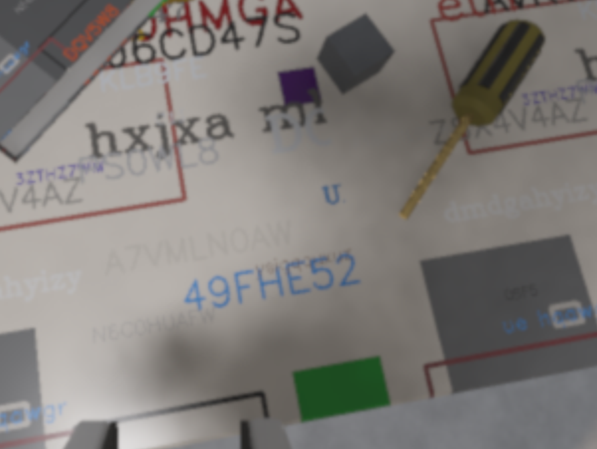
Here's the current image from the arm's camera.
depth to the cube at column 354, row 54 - 0.247 metres
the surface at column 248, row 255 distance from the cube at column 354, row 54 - 0.102 metres
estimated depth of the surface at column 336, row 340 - 0.248 metres
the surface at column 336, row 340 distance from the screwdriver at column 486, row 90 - 0.131 metres
